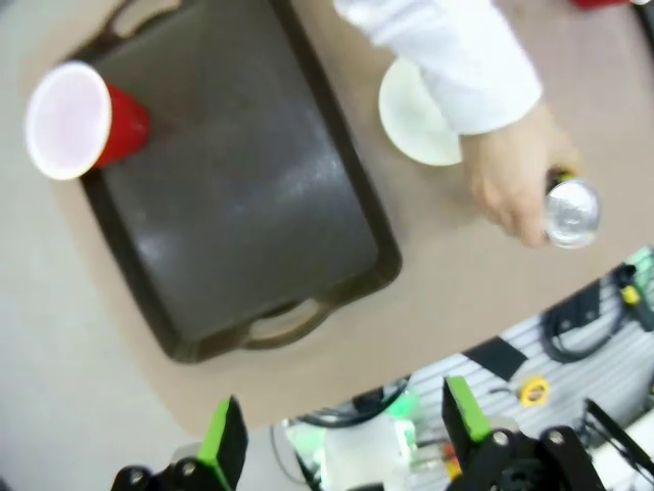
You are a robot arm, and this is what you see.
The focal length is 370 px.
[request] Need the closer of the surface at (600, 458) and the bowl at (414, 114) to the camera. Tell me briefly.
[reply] The bowl at (414, 114) is the nearer one.
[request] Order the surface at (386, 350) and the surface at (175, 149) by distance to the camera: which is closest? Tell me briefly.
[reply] Closer: the surface at (175, 149)
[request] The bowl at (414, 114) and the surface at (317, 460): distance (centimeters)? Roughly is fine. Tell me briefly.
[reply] The distance is about 59cm.
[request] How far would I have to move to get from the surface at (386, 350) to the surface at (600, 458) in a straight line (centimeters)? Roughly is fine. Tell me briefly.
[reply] Just about 71cm.
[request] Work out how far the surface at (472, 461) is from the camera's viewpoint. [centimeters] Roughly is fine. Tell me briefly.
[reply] Around 8cm.
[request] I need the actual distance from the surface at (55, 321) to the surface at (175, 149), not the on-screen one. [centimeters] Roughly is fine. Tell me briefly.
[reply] The distance is about 43cm.
